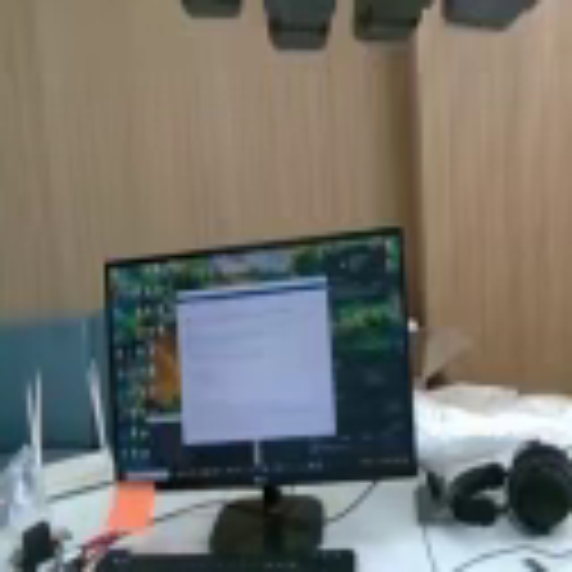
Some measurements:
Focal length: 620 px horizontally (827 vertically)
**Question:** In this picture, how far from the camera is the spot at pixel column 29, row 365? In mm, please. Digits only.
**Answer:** 2689

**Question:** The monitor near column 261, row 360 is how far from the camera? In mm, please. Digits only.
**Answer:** 1098

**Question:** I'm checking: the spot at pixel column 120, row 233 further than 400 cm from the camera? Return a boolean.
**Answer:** False

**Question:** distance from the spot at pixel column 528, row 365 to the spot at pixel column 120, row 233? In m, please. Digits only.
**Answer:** 1.780

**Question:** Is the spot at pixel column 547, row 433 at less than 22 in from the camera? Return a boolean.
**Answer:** False

